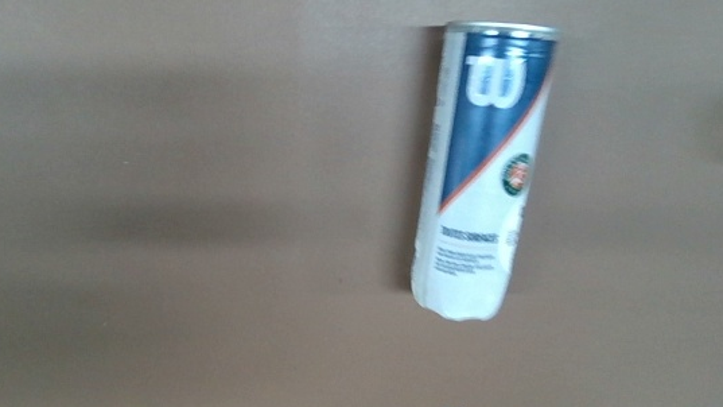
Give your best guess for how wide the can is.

71 millimetres

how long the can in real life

210 millimetres

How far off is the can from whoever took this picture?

355 millimetres

